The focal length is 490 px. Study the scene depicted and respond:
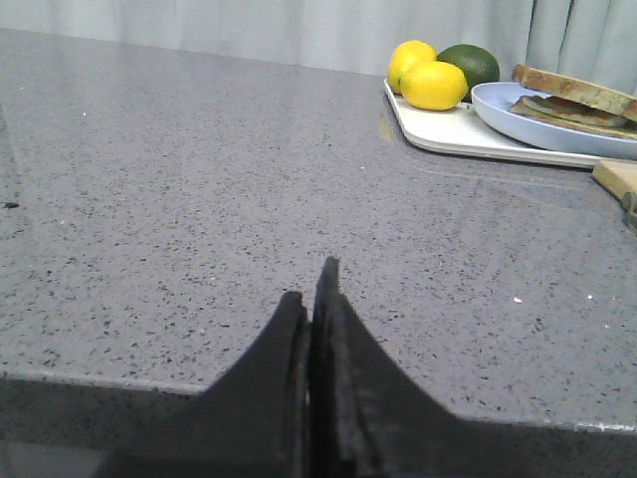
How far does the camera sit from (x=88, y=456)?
0.19 meters

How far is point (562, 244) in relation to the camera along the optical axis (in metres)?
0.32

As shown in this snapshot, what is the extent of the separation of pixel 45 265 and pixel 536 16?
2.398 feet

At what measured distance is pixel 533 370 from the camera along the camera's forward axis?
214mm

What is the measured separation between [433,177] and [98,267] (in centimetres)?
26.4

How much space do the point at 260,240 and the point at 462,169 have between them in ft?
0.72

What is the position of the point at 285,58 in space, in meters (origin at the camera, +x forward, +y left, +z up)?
(0.758, 0.053, 0.246)

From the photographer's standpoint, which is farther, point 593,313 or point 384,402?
point 593,313

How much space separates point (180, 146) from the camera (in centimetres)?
40.0

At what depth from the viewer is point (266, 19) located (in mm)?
730

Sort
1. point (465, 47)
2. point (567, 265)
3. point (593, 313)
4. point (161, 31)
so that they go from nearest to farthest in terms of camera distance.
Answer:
point (593, 313), point (567, 265), point (465, 47), point (161, 31)

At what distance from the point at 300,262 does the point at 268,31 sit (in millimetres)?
563

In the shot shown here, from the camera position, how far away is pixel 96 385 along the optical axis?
0.597 feet

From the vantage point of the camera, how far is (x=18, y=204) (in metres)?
0.29

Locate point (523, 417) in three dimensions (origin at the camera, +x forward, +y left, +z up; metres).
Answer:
(0.190, -0.079, -0.078)

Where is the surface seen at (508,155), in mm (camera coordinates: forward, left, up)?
(457, -176, 57)

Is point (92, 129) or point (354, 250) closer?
point (354, 250)

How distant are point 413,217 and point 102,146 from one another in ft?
0.80

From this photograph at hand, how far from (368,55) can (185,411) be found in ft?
2.46

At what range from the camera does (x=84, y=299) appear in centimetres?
22.3

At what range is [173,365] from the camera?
0.19m

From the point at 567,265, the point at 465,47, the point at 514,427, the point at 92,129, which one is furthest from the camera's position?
the point at 465,47

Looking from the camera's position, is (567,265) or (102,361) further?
(567,265)
